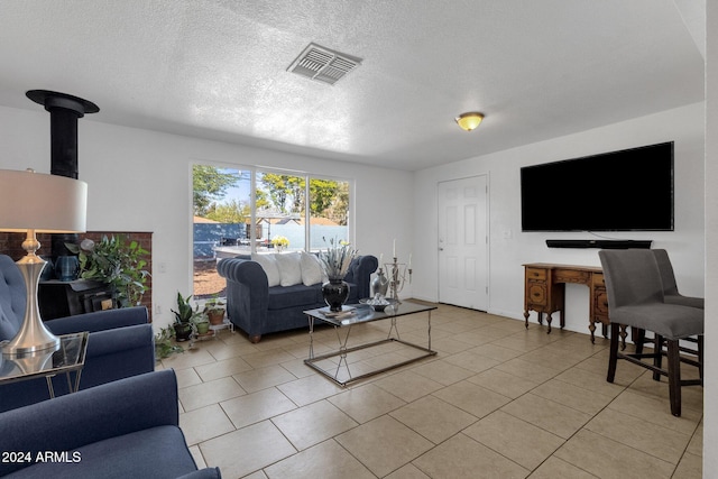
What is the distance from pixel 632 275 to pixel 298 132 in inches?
131

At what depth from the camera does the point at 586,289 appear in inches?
147

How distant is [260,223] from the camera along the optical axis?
14.6ft

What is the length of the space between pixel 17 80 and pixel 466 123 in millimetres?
3609

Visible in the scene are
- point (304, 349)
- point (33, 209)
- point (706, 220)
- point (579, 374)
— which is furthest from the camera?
point (304, 349)

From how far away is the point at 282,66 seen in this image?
7.46 feet

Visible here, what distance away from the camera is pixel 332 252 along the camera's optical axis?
2.86 metres

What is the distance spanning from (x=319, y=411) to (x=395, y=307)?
1.12 metres

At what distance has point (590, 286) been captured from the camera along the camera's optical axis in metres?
3.40

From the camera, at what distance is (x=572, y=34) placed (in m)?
1.92

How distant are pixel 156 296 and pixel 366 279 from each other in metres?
2.43

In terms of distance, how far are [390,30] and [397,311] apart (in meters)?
2.06

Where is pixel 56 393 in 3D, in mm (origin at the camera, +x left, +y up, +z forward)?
(1378, -700, 1509)

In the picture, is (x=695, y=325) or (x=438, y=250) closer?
(x=695, y=325)

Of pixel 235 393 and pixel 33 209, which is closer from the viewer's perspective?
pixel 33 209

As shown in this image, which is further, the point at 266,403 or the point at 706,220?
the point at 266,403

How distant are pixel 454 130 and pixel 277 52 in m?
2.24

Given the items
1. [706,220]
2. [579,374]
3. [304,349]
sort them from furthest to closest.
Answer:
[304,349], [579,374], [706,220]

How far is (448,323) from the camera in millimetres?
4184

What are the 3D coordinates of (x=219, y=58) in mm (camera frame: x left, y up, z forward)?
(916, 1185, 2172)

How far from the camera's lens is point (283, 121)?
3.35 m

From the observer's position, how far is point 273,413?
204cm

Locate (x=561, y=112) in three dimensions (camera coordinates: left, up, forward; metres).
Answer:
(-1.93, 1.21, 3.15)
